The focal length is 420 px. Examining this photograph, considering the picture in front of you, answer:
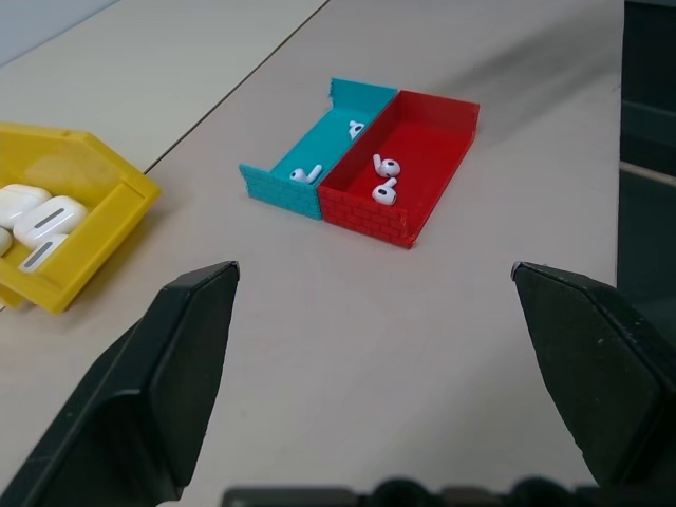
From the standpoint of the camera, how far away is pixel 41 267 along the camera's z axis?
257mm

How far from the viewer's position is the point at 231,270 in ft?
0.322

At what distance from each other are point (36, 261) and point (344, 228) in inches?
8.71

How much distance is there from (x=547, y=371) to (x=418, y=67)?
422mm

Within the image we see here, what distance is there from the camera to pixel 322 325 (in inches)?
10.01

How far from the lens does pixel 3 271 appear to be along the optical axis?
245mm

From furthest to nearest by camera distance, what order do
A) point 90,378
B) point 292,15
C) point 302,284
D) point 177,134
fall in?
point 292,15 → point 177,134 → point 302,284 → point 90,378

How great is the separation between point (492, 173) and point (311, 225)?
0.145 m

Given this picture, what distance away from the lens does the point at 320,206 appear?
30.3 cm

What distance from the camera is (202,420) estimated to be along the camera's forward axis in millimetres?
78

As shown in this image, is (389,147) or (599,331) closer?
(599,331)

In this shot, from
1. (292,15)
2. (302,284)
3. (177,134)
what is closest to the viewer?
(302,284)

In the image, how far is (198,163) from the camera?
0.381 meters

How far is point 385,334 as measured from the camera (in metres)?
0.245

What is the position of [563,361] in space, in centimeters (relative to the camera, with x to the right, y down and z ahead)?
(4.4, 2.1, 8.1)

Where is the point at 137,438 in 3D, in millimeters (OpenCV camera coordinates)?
(-30, 27, 61)

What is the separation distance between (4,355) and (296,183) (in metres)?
0.227

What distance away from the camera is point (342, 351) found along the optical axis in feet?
0.794

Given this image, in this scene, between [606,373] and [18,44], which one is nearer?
[606,373]

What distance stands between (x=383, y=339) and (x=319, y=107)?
26.4cm

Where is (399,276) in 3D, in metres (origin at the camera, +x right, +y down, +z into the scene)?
(0.040, 0.013, 0.270)

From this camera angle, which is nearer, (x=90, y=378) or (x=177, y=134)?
(x=90, y=378)
